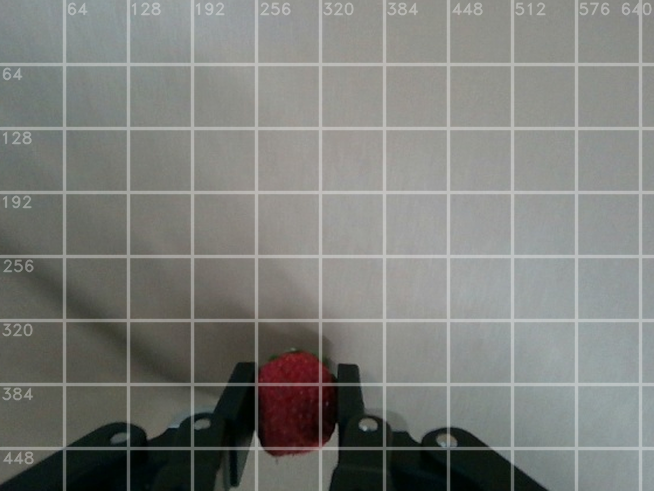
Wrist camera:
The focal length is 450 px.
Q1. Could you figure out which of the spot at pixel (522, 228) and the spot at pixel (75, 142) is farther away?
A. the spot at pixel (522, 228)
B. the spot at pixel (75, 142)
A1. A

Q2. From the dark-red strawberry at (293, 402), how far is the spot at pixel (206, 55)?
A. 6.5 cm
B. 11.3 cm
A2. B

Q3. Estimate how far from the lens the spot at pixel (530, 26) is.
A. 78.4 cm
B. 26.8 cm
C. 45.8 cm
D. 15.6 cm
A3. D

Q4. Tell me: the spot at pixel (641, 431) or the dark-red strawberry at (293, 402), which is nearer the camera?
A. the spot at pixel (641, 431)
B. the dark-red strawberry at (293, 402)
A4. B

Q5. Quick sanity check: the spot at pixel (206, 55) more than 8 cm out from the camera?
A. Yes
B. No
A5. A

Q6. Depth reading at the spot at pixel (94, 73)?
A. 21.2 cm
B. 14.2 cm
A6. B

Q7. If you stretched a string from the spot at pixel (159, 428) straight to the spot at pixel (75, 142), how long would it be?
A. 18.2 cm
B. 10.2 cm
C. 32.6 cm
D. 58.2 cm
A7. B

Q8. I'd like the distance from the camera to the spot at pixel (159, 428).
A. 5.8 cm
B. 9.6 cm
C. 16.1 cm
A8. C

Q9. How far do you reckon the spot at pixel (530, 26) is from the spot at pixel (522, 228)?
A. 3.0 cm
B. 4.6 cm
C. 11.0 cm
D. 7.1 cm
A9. D

